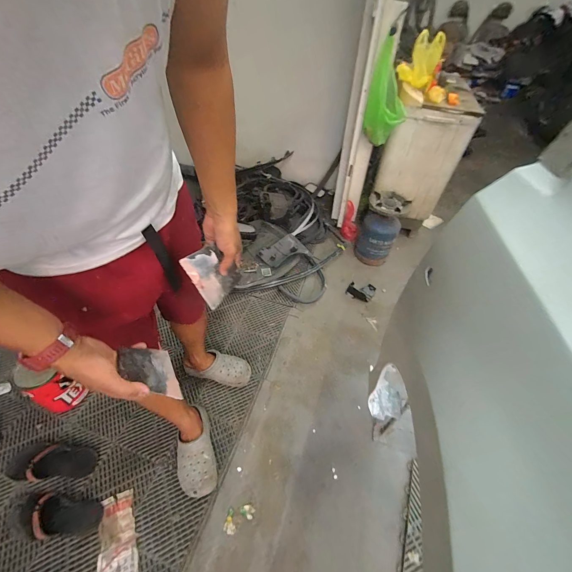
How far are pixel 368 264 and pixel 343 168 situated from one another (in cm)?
55.5

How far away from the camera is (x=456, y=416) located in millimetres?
344

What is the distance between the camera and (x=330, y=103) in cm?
184.5

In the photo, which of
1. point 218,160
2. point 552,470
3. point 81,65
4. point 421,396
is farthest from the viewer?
point 218,160

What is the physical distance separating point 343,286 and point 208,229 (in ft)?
3.566

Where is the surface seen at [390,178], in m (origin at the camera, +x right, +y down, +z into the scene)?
(0.552, -0.573, 1.519)

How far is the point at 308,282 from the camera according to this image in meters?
1.515

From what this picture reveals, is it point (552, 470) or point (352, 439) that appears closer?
point (552, 470)

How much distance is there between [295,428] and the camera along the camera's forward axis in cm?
107.5

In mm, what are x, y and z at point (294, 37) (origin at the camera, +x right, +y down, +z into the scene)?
(52, -1530, 1742)

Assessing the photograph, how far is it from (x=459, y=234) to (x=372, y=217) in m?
1.089

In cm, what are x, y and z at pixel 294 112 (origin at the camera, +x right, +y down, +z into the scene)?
(5.5, -119.8, 195.1)

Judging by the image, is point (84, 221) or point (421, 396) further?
point (421, 396)

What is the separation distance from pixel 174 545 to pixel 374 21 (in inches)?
75.36

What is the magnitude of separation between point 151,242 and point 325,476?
93.8 cm

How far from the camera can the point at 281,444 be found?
1.030 m

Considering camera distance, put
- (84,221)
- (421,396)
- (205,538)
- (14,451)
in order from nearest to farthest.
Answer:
(84,221), (421,396), (205,538), (14,451)

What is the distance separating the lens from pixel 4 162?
0.210 m

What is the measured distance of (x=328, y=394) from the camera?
3.868 feet

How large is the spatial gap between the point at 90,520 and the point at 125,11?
3.954 ft

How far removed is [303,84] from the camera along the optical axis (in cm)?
185.6

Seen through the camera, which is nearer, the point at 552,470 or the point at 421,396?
the point at 552,470

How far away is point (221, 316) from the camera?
1.369 m
